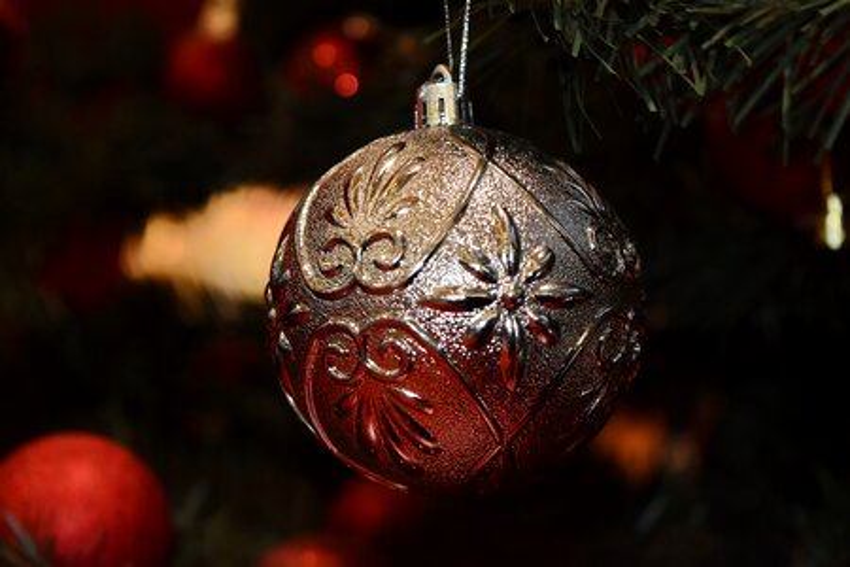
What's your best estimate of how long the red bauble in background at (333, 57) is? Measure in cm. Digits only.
4.8
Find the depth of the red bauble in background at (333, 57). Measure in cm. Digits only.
75.2
